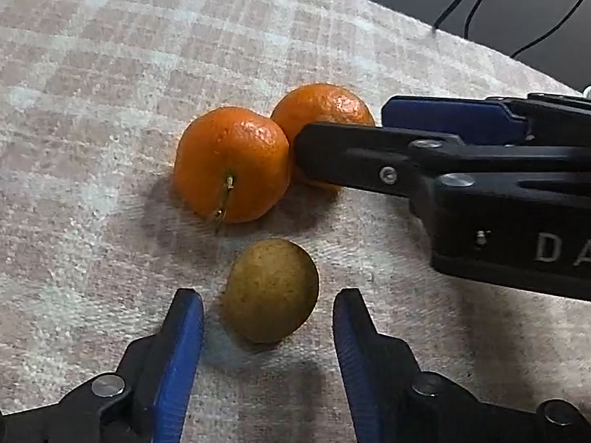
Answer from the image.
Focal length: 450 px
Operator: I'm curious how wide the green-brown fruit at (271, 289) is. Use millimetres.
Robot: 25 mm
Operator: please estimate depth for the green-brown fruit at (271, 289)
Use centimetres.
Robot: 11.4 cm
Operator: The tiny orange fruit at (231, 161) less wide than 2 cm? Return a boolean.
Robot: False
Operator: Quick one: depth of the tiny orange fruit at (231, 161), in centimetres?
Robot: 12.9 cm
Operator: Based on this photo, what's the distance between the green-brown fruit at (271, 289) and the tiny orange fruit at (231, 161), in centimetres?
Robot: 3.9 cm
